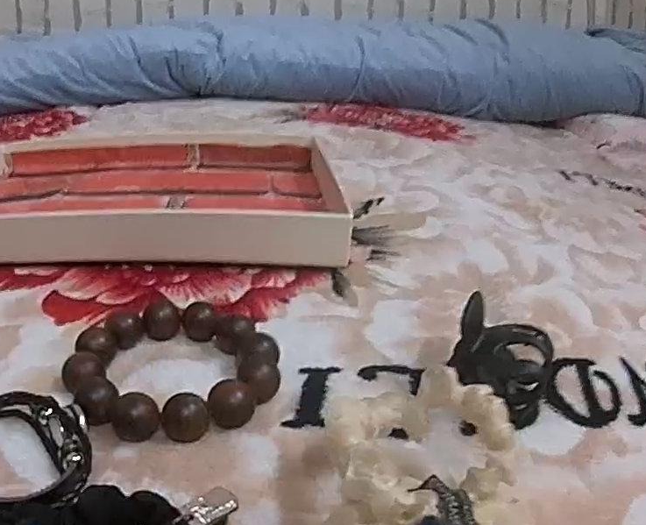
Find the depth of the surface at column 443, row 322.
29 cm or so.
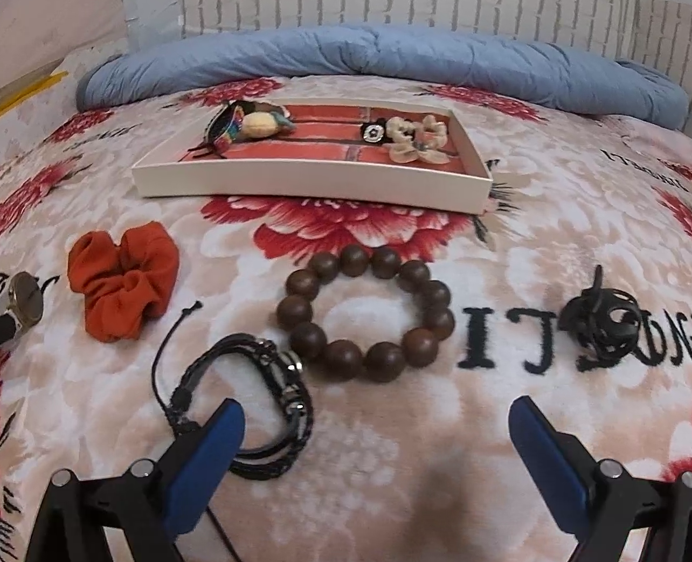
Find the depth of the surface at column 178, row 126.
46 cm or so.
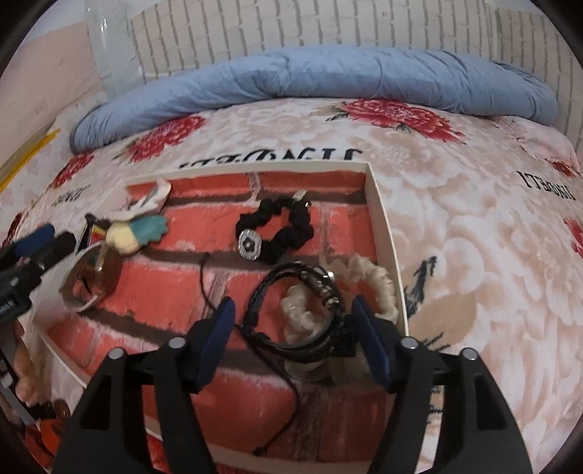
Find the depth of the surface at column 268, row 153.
29 cm or so.
